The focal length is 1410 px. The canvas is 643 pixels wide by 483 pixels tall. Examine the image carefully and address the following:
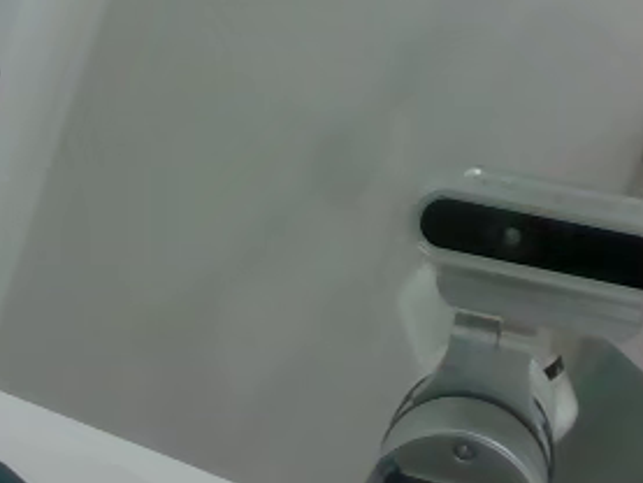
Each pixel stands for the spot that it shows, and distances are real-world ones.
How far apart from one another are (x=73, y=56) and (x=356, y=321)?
1.659 feet

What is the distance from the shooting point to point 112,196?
1.774 metres

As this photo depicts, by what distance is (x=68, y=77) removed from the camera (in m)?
1.670

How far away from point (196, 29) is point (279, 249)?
0.301 m

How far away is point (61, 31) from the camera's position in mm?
1552

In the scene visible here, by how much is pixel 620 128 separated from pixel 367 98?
32.0cm

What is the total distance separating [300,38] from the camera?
5.800ft

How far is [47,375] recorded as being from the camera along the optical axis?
1.808 meters

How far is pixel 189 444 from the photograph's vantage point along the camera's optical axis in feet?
6.064

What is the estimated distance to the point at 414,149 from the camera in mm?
1812

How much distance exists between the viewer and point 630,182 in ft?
6.058

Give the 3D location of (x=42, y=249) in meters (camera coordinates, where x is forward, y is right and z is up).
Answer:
(1.776, -0.354, -0.011)

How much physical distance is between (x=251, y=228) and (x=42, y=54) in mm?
407

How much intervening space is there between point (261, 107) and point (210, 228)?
0.167 meters

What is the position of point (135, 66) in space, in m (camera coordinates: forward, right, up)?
(1.747, -0.231, 0.219)

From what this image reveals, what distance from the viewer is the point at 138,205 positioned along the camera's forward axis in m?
1.781

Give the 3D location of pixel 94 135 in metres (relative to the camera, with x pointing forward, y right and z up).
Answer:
(1.756, -0.285, 0.133)

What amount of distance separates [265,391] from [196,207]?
0.259 m
